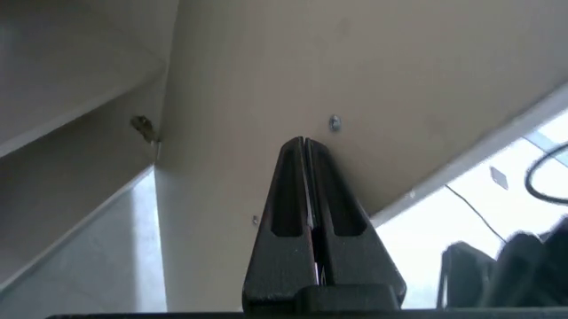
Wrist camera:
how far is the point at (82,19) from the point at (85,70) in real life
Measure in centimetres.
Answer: 10.8
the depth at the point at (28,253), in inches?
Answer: 17.7
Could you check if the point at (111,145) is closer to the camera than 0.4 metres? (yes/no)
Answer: No.
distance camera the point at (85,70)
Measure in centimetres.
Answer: 37.4
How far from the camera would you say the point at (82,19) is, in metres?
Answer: 0.420
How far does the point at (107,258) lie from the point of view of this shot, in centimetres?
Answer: 60.2
